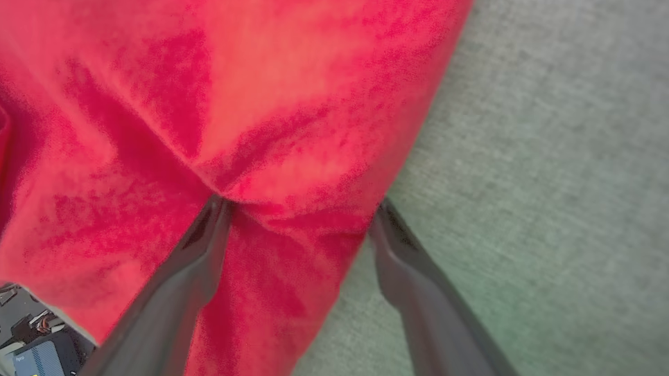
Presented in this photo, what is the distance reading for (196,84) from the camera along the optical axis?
101 mm

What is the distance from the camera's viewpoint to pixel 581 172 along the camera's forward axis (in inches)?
3.57

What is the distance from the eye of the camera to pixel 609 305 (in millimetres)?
95

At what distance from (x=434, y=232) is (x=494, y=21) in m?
0.06

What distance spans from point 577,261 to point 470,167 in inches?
1.44

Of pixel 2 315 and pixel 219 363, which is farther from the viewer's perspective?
pixel 2 315

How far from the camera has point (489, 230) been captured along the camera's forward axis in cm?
9.7

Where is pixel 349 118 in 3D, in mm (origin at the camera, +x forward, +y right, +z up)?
(90, 4, 18)

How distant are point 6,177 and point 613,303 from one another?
0.21 metres

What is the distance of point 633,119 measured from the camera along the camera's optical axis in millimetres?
88

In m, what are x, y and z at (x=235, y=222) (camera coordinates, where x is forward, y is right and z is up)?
(0.108, -0.032, -0.011)

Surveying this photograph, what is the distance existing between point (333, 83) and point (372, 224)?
0.04 metres

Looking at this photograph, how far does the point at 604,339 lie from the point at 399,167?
0.235 ft

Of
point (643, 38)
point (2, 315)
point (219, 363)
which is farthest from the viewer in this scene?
point (2, 315)

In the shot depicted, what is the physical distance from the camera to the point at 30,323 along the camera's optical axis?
38.5 centimetres

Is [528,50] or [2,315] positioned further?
[2,315]

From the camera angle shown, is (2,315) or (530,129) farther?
(2,315)

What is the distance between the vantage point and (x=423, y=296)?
0.245 feet

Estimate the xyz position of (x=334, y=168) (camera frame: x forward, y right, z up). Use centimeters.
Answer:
(9.3, 0.0, 0.5)

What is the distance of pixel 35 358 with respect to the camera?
383 millimetres

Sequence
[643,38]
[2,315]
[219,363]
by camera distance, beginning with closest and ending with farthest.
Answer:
[643,38] < [219,363] < [2,315]

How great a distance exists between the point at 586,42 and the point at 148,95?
11.8 cm

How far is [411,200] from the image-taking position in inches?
3.92
